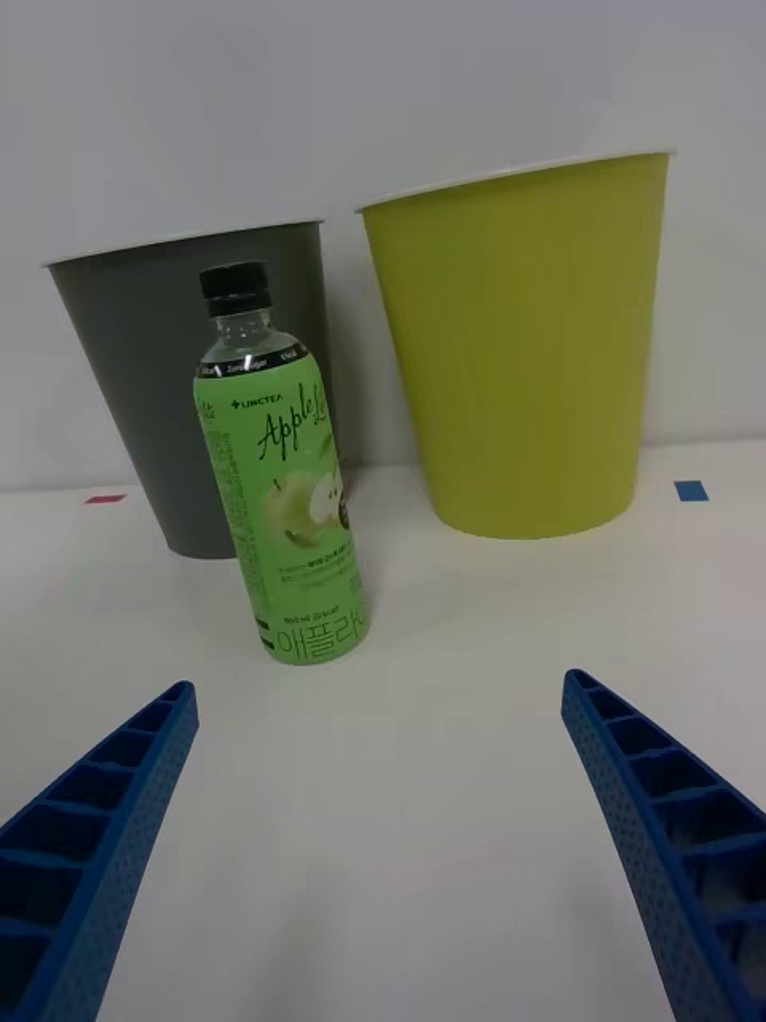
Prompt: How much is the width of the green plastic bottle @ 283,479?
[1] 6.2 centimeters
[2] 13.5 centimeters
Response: 1

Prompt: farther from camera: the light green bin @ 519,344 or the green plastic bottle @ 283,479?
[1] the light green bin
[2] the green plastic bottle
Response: 1

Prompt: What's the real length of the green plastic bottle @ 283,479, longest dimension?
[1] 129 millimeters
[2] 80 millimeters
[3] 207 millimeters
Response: 3

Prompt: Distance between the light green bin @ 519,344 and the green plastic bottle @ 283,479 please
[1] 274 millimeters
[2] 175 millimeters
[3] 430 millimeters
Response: 2

